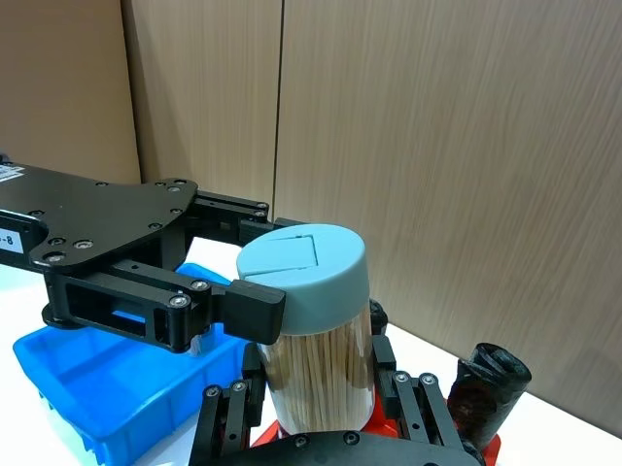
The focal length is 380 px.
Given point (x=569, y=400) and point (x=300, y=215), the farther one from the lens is point (x=300, y=215).
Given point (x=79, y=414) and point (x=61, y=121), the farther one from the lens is point (x=61, y=121).
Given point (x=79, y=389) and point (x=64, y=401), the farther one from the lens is point (x=79, y=389).
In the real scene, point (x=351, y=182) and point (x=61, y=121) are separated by 57.6 centimeters, point to point.
